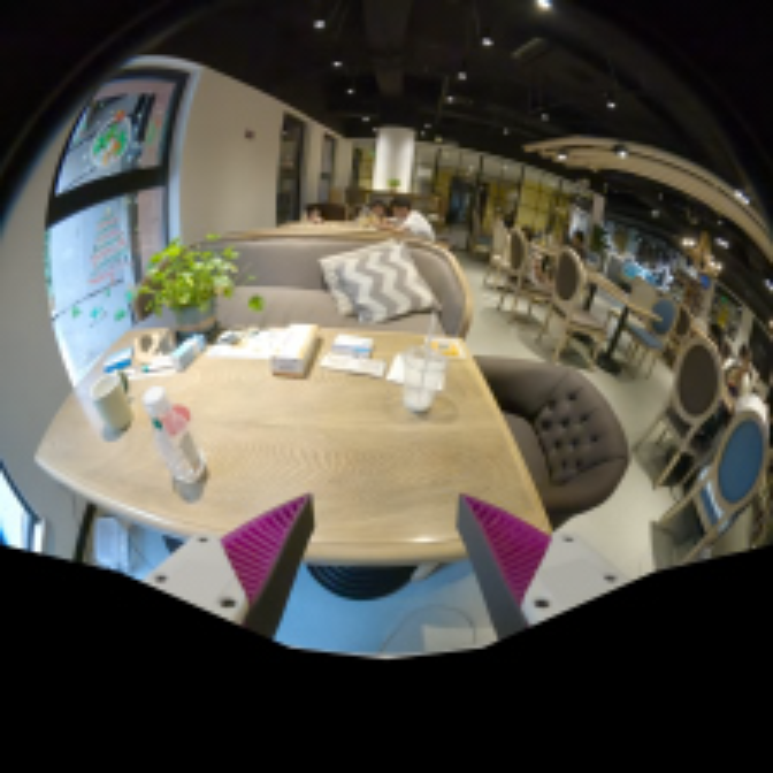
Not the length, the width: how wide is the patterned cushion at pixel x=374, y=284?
43.3 cm.
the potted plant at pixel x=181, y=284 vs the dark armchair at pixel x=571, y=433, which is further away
The dark armchair.
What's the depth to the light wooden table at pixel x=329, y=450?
49.2 cm.
